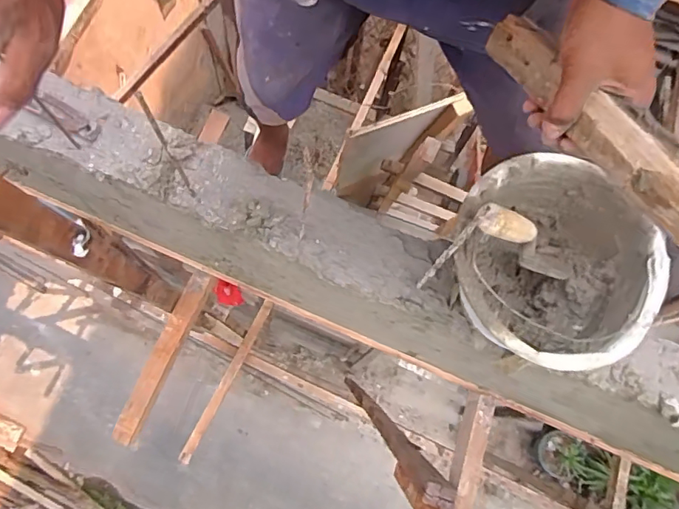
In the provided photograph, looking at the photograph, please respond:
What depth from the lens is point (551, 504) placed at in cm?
215.6

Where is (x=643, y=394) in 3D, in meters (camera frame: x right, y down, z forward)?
(0.418, 0.193, 0.739)

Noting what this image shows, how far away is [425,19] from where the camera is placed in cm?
57.8

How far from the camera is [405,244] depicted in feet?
2.514

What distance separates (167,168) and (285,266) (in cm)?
24.2

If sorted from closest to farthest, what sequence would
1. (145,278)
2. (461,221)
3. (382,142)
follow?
1. (461,221)
2. (145,278)
3. (382,142)

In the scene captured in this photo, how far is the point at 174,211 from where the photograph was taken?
0.788m

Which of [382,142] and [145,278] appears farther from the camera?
[382,142]

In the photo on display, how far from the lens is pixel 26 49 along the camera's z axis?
0.948 ft

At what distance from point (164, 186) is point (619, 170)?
1.983 feet

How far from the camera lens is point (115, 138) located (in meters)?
0.768

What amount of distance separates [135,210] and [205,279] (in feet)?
0.869

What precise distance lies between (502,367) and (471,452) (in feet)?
1.239

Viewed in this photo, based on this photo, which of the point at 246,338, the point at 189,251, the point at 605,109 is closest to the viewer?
the point at 605,109

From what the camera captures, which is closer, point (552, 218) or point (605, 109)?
point (605, 109)

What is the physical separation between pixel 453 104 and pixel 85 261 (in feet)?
2.861

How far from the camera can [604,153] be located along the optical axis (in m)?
0.398

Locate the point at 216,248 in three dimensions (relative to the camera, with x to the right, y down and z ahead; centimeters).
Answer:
(-21.7, -1.1, 87.8)

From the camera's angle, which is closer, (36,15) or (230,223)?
(36,15)

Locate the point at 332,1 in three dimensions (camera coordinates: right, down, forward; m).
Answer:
(-0.010, -0.325, 0.637)

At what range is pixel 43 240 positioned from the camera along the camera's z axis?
0.554m

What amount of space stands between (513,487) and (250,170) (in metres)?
2.013

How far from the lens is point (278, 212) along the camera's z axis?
2.494 ft
